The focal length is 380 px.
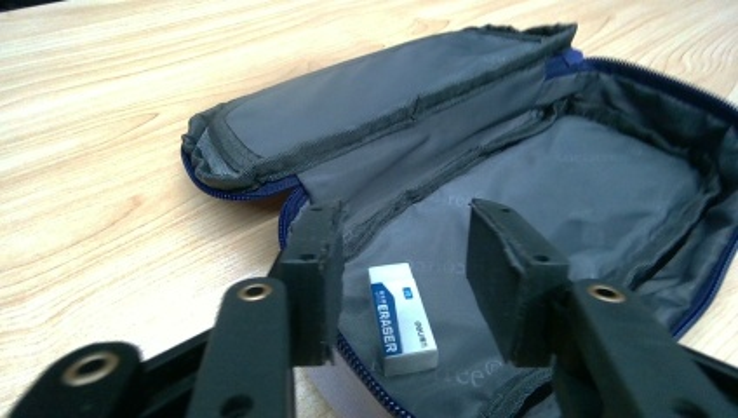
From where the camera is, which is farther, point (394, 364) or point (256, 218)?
point (256, 218)

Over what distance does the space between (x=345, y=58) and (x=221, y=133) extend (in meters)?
0.12

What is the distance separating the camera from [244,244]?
177 millimetres

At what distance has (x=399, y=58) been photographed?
8.97 inches

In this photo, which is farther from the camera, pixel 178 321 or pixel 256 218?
pixel 256 218

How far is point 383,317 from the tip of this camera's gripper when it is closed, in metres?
0.04

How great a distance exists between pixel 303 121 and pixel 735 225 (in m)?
0.18

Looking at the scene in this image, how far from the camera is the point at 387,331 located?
12.9 centimetres

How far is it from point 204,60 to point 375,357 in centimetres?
23.4

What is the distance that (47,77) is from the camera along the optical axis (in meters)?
0.24

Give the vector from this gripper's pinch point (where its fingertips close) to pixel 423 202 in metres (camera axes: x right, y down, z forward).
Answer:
(0.017, -0.011, 0.072)

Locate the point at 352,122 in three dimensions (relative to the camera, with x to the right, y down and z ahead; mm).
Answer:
(-7, -37, 163)

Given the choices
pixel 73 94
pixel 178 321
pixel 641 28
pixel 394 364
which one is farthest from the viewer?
pixel 641 28

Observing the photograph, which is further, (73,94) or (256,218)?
(73,94)

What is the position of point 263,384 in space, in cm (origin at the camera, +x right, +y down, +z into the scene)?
(-1.4, 2.3, 5.0)

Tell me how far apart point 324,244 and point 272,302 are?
0.02m

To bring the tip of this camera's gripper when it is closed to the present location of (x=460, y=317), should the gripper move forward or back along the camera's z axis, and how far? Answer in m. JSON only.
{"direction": "forward", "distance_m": 0.037}

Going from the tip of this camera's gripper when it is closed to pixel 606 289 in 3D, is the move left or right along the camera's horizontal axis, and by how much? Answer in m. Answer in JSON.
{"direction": "right", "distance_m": 0.033}

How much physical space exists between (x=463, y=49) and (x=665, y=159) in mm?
123

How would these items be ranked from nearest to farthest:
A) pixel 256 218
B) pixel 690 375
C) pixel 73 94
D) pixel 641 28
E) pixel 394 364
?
pixel 690 375, pixel 394 364, pixel 256 218, pixel 73 94, pixel 641 28

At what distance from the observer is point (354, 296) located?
0.16 metres

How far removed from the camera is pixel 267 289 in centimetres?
7.0

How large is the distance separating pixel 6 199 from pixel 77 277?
0.07 m

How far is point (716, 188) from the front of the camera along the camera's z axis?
0.17 m

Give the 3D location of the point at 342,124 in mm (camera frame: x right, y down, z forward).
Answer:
(-12, -37, 163)

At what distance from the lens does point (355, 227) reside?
175 mm

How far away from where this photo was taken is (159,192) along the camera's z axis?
193 mm
